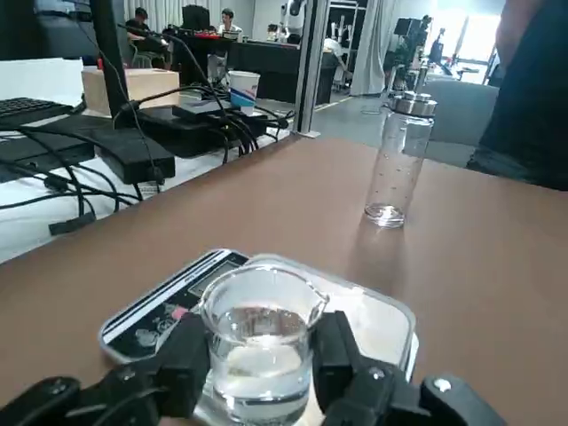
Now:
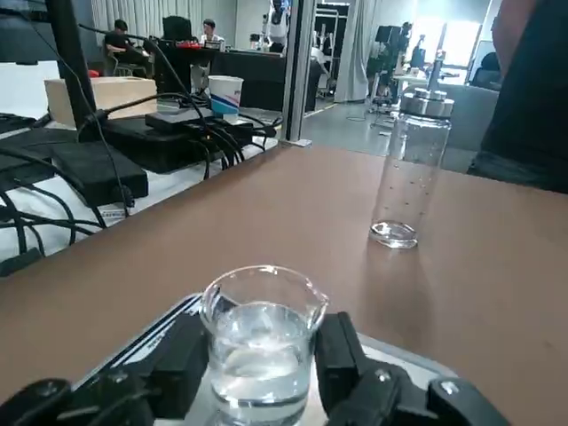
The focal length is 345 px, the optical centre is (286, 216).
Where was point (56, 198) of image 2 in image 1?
[101, 175]
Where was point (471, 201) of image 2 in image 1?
[460, 192]
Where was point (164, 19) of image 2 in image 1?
[183, 8]
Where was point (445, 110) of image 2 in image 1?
[428, 110]
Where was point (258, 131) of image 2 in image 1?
[272, 123]
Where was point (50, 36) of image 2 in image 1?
[91, 34]
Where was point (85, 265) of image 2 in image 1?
[130, 227]
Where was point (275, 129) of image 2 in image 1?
[288, 121]
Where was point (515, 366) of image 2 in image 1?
[464, 314]
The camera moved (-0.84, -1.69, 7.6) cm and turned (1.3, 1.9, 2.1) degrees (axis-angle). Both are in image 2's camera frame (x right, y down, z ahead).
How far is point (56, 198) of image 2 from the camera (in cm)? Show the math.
Match in image 1: (101, 175)
Lens distortion: small
Corrected for the turn = (101, 175) rotated by (-1.3, -1.9, -2.1) degrees = (85, 189)
Parallax in x = 85 − 56 = 29 px
Pixels from centre = 85 − 286 = -201 px
Depth = (focal length × move right − pixels from centre × move ahead) / parallax = (345 × (-0.84) − (-201) × 7.6) / 29 = (-289.8 − (-1527.6)) / 29 = 1237.8 / 29 = 42.7 cm
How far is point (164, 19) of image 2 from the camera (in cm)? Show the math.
Match in image 1: (183, 8)
Lens distortion: small
Corrected for the turn = (183, 8) rotated by (-1.3, -1.9, -2.1) degrees = (164, 20)
Parallax in y = 20 − 19 = 1 px, too small to triangulate
Depth ≈ 562.4 cm
